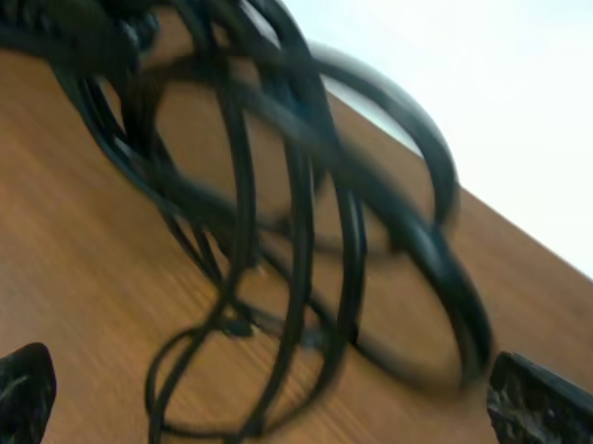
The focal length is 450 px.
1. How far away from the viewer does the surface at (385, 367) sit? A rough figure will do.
~48 centimeters
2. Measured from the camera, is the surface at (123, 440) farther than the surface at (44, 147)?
no
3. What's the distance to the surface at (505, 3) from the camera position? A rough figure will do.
~52 centimeters
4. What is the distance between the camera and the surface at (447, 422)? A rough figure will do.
~46 centimeters
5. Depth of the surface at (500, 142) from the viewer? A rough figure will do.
~61 centimeters
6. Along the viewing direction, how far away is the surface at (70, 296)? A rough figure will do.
~43 centimeters
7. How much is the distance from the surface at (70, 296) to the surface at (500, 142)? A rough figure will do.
~56 centimeters
